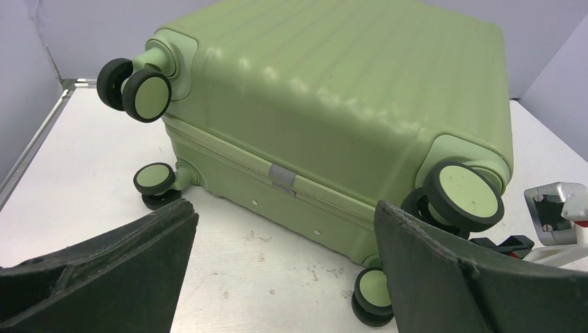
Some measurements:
| depth of the surface at (183,105) (centimetres) | 35 |
| the surface at (372,212) depth (from camera) (centimetres) | 32 |
| camera depth of the surface at (225,295) (centimetres) | 37 |
| the surface at (26,136) depth beyond the surface at (267,128) (centimetres) | 21 |
| the surface at (221,75) vs the surface at (137,127) farther | surface at (137,127) |
